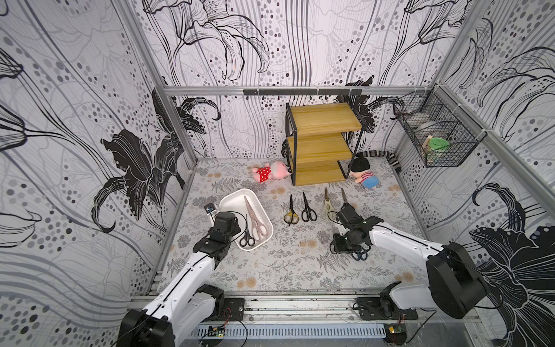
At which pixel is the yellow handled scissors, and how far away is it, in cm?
(292, 218), 98.0 cm
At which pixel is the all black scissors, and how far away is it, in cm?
(308, 213), 100.1 cm
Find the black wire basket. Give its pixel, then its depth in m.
(445, 133), 0.901 m
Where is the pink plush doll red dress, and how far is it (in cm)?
(277, 169), 109.6 cm
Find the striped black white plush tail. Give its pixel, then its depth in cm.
(393, 159), 122.8 cm
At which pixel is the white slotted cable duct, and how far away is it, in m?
(253, 330), 0.719 m
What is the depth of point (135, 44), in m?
0.775
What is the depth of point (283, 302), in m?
0.772
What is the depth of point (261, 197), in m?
1.071
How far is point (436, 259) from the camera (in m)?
0.445
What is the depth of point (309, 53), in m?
0.844
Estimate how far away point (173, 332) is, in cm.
47.1
